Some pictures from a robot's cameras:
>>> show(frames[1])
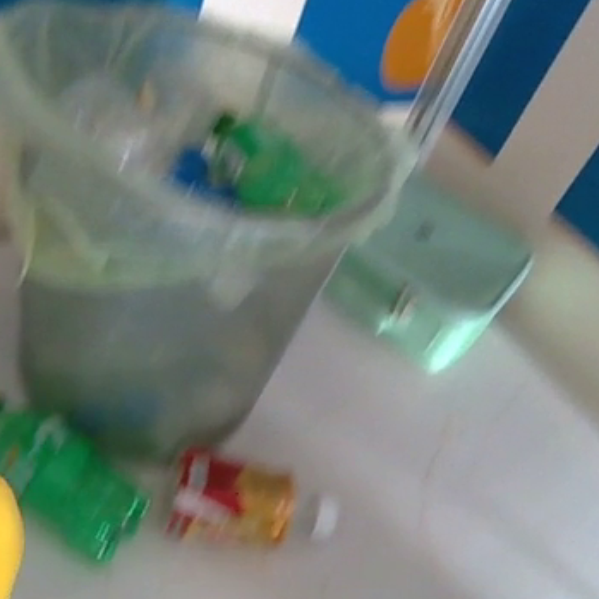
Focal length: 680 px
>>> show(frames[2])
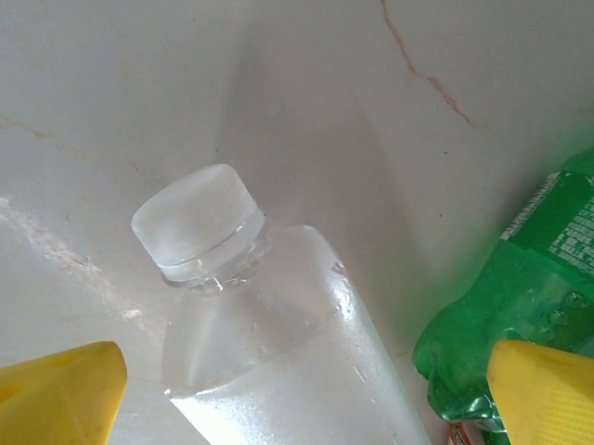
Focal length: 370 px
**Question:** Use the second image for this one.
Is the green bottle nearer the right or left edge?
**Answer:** Right.

